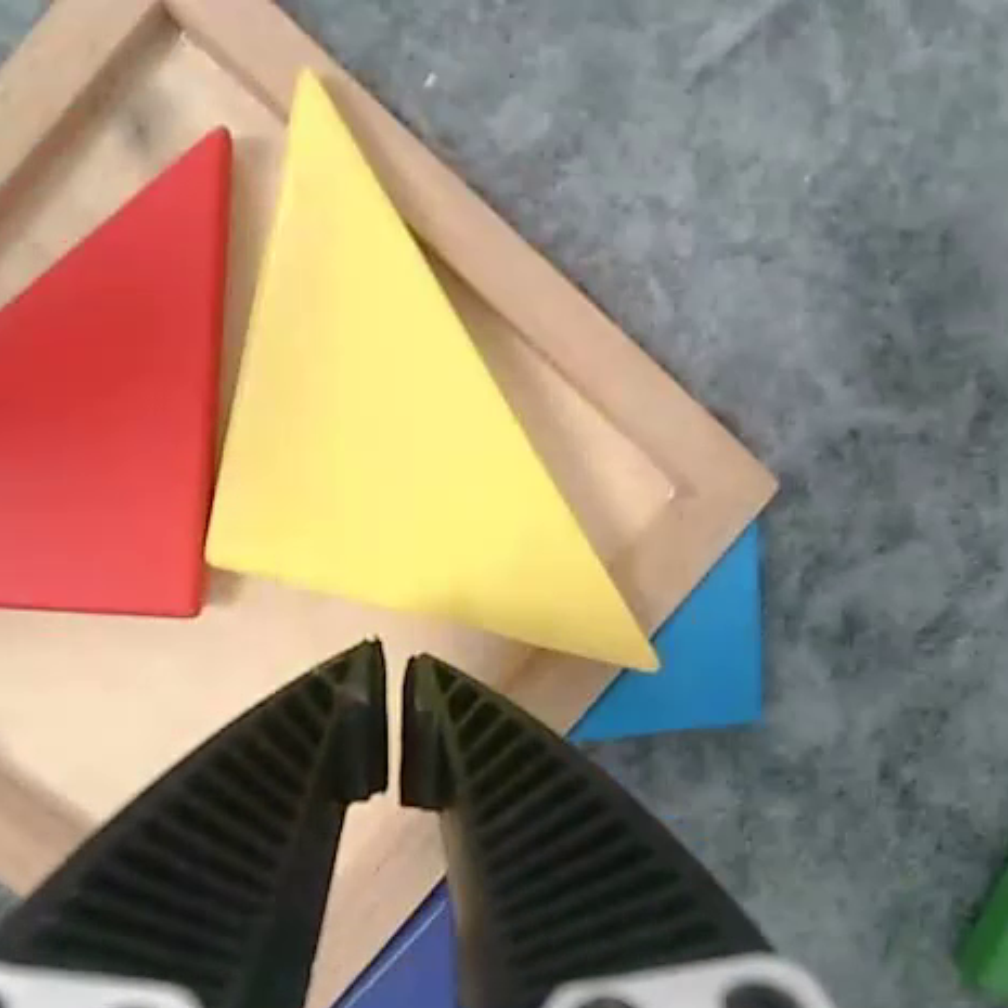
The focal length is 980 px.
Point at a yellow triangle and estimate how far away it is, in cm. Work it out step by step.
Location: (373, 434)
Edge pixels: (208, 529), (486, 365)
Size in pixels = √((486 - 208)² + (529 - 365)²) = 323 px
Actual size ≈ 4.7 cm
Depth = focal length × actual size / size in pixels = 980 × 4.7 / 323 = 14.3 cm
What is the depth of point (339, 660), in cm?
11.8
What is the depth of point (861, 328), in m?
0.159
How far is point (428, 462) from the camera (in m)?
0.144
